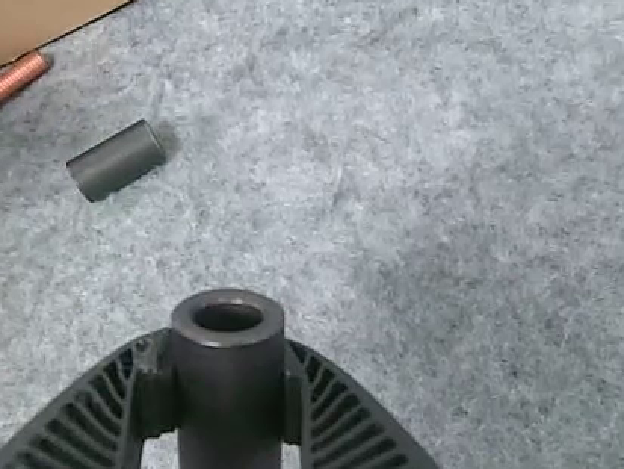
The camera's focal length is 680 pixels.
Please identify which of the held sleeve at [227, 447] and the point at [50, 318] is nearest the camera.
Closer: the held sleeve at [227, 447]
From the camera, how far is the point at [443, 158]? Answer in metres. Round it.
I'd estimate 0.25 metres.
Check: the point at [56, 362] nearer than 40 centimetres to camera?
Yes
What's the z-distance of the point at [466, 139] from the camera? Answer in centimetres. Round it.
I'd say 25 centimetres.
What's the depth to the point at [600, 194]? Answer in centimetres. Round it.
About 23 centimetres from the camera.
